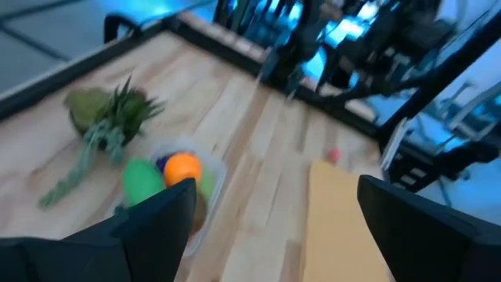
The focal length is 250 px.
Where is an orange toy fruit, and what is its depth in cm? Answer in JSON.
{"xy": [183, 165], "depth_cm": 35.2}
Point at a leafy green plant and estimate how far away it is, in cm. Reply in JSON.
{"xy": [108, 113], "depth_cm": 37.3}
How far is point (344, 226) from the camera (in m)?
0.50
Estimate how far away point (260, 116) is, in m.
0.64
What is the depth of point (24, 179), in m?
0.35
